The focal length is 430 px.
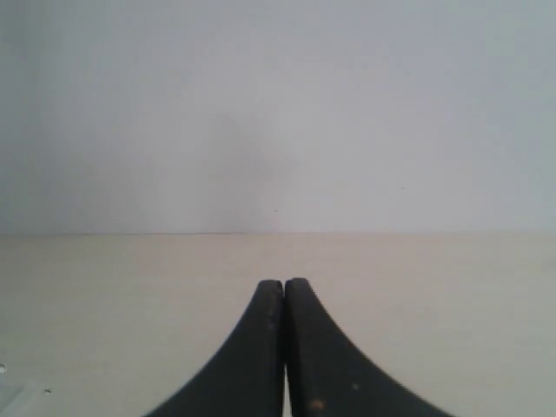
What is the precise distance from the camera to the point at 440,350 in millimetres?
446

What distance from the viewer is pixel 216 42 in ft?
2.14

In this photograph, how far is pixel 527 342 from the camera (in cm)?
45.0

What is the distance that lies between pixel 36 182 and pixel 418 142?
2.204 ft

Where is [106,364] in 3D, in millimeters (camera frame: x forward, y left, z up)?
(460, 181, -184)

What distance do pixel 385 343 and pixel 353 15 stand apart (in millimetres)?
440

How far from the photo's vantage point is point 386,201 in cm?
70.5

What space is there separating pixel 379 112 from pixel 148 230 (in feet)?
1.50

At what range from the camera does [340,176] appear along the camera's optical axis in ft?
2.30

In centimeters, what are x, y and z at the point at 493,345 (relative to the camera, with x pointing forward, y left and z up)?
(45.0, -22.5, -16.0)

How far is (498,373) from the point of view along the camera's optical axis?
0.41m

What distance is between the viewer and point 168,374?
43.8 cm

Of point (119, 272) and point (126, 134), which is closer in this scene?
point (119, 272)

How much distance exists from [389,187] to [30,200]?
0.65 metres

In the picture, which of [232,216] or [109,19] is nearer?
[109,19]

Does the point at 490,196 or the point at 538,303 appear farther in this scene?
the point at 490,196

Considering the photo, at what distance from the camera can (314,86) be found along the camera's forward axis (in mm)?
654

